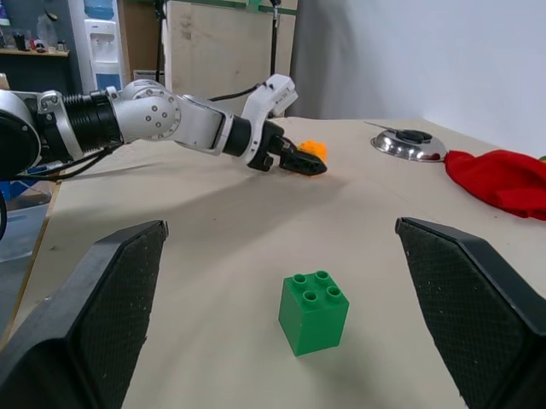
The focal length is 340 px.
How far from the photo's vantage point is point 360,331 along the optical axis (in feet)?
0.759

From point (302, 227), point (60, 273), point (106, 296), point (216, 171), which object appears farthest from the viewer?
point (216, 171)

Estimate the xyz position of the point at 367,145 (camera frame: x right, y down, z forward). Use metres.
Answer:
(0.185, -0.106, 0.629)

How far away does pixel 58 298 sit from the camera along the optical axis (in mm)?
60

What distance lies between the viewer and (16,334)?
0.054 m

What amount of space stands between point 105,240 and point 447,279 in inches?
3.13

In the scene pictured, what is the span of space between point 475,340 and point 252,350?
167 mm

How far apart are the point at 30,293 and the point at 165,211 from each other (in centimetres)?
14.1

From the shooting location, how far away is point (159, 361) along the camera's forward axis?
0.200 m

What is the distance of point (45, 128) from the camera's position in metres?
0.302

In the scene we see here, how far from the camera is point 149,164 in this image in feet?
1.508

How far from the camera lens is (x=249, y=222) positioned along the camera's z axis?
0.346 m

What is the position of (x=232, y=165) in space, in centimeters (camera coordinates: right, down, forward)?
(-5.1, -5.2, 47.9)

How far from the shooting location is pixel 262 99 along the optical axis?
41.3 centimetres

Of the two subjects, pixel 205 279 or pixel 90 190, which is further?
pixel 90 190

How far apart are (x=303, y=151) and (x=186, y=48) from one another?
0.884m

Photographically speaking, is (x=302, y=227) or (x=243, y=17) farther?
(x=243, y=17)

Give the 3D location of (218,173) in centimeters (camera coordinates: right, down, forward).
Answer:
(-6.6, -3.8, 45.1)

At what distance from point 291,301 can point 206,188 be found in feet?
0.750

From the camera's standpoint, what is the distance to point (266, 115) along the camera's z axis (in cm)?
41.5

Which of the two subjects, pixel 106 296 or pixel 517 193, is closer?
pixel 106 296

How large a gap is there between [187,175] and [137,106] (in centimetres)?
12.3

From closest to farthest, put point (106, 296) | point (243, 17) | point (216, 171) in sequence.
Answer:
point (106, 296), point (216, 171), point (243, 17)
